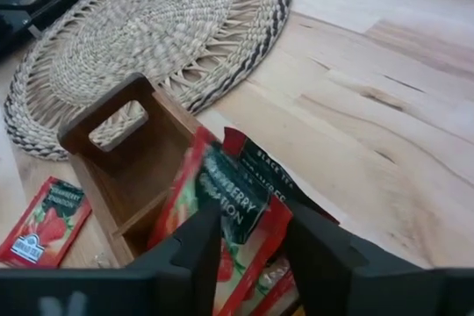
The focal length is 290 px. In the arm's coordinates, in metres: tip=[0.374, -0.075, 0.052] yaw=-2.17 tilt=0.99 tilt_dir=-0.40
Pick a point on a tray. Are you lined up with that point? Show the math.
Tray: pixel (125, 171)
Spot straight below the gripper: (252, 208)
Offset right in the picture ≈ -0.105 m
Offset up in the picture ≈ 0.067 m
Picture right, in the arm's axes = (cos(yaw), sin(yaw)) = (cos(-2.17), sin(-2.17)) = (-0.564, -0.826)
Picture up, in the arm's axes = (-sin(yaw), cos(yaw)) = (0.826, -0.564)
Move = offset right · picture right + offset up · picture up = -0.105 · (-0.564, -0.826) + 0.067 · (0.826, -0.564) = (0.115, 0.049) m
Goal = tip + move = (0.374, -0.075) + (0.115, 0.049) = (0.489, -0.026) m
Distance to move = √(0.115² + 0.049²) = 0.125 m
Lined up (within 0.02 m)? 0.125 ≥ 0.02, so no
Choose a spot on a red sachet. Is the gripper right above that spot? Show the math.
Red sachet: pixel (33, 248)
Spot straight below the gripper: (252, 208)
Offset right in the picture ≈ -0.182 m
Offset up in the picture ≈ 0.020 m, after correcting for the viewing angle (in raw pixels, the point is below the landing spot)
Picture right, in the arm's axes = (cos(yaw), sin(yaw)) = (cos(-2.17), sin(-2.17)) = (-0.564, -0.826)
Picture up, in the arm's axes = (-sin(yaw), cos(yaw)) = (0.826, -0.564)
Move = offset right · picture right + offset up · picture up = -0.182 · (-0.564, -0.826) + 0.020 · (0.826, -0.564) = (0.119, 0.139) m
Goal = tip + move = (0.374, -0.075) + (0.119, 0.139) = (0.493, 0.064) m
Distance to move = √(0.119² + 0.139²) = 0.183 m
Lined up (within 0.02 m)? 0.183 ≥ 0.02, so no
